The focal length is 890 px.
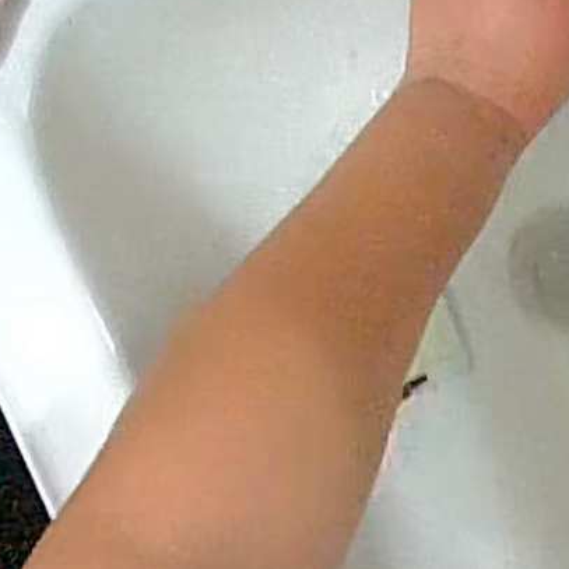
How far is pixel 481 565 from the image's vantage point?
1.481 feet

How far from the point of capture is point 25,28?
0.375m

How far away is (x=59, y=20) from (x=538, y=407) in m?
0.300

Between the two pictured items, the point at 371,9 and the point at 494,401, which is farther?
the point at 494,401

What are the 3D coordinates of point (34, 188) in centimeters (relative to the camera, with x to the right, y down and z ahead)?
(-11.1, -4.3, 38.8)

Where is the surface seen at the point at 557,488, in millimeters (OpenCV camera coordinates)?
(132, 98, 459)

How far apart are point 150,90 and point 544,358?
0.789 ft

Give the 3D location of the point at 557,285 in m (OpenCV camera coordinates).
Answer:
(0.138, -0.001, 0.467)

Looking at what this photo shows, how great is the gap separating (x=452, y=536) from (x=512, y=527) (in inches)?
1.18

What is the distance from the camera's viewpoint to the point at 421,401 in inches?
18.20

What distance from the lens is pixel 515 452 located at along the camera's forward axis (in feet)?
1.520

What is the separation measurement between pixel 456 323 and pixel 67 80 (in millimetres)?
230

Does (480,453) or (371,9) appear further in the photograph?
(480,453)

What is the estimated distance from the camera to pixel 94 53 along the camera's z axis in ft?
1.253

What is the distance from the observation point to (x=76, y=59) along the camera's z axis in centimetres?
38.1

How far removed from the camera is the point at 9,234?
0.385m

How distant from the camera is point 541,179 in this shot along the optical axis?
46.4cm

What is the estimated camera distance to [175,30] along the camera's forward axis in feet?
1.258

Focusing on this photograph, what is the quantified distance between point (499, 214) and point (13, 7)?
0.261 m

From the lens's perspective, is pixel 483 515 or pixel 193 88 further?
pixel 483 515

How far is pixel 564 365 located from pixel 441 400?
0.065 m
